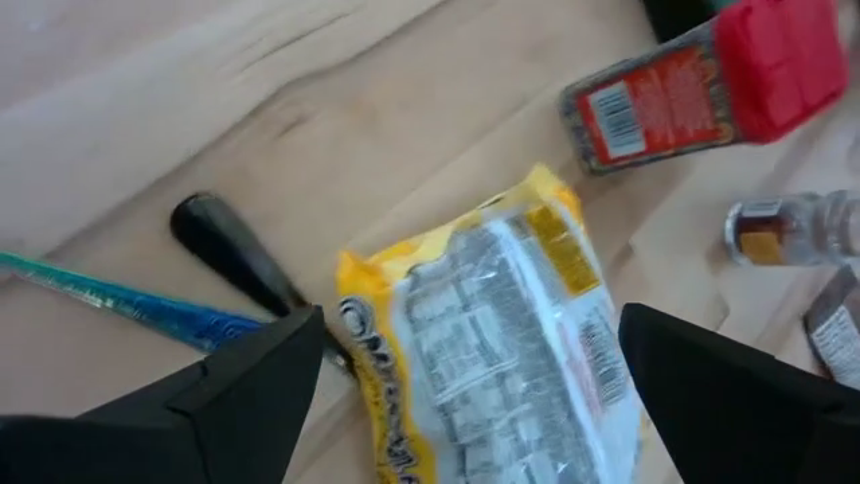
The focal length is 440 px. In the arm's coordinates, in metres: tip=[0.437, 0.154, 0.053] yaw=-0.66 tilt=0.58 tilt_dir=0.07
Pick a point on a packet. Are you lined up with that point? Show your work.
Packet: pixel (479, 311)
Where the gripper would land: (421, 309)
Offset right in the image ≈ 0.020 m
Offset up in the image ≈ -0.002 m
Image right, in the arm's axes = (cos(yaw), sin(yaw)) = (cos(-0.66), sin(-0.66)) = (0.790, -0.613)
Image up, in the arm's axes = (-sin(yaw), cos(yaw)) = (0.613, 0.790)
Move = offset right × image right + offset up × image up = 0.020 × (0.790, -0.613) + (-0.002) × (0.613, 0.790) = (0.015, -0.014) m
Goal = tip + move = (0.437, 0.154) + (0.015, -0.014) = (0.452, 0.140) m
Distance to move = √(0.015² + (-0.014)²) = 0.021 m
Lined up (within 0.02 m)? 0.021 ≥ 0.02, so no
